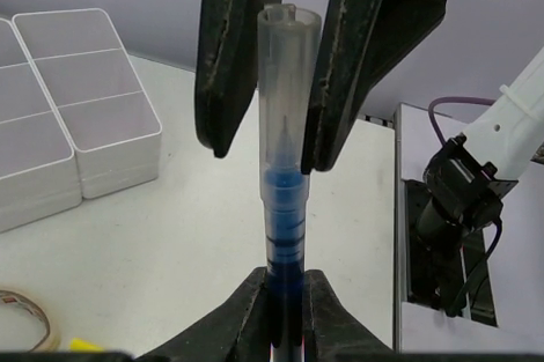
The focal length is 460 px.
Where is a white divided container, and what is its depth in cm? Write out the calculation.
Position in the image: (75, 47)
Endpoints: (62, 12), (132, 186)
Apparent span = sqrt((132 - 62)^2 + (186 - 12)^2) = 188 px
True span: about 19.7 cm
Distance from the camera = focal length * true span / apparent span = 460 * 19.7 / 188 = 48.2 cm
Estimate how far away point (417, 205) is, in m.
0.611
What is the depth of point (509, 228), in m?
0.643
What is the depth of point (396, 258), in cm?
55.3
